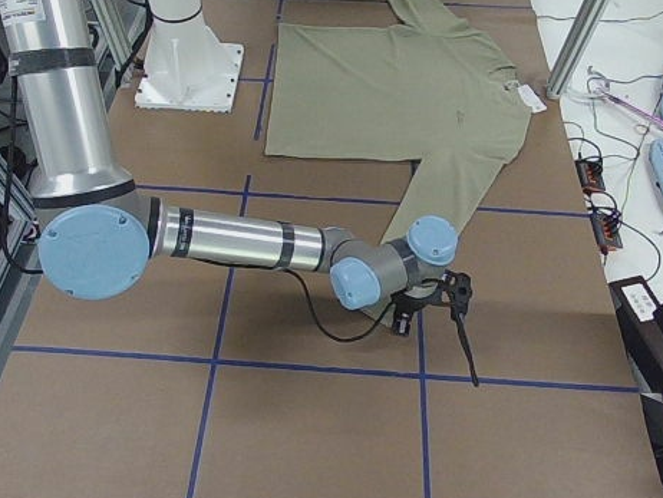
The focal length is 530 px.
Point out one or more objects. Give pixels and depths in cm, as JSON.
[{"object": "red electronics board", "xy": [589, 171], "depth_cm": 137.8}, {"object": "white paper clothing tag", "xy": [528, 95], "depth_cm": 144.5}]
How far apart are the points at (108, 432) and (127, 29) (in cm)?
97.4
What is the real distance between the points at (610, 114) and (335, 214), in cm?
93.7
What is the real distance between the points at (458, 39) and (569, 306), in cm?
86.6
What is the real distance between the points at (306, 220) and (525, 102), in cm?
70.1
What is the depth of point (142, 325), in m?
1.061
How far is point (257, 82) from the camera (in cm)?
147.5
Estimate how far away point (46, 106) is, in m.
0.578
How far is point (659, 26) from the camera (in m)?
1.797
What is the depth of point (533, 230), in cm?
119.4
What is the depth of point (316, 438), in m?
0.940
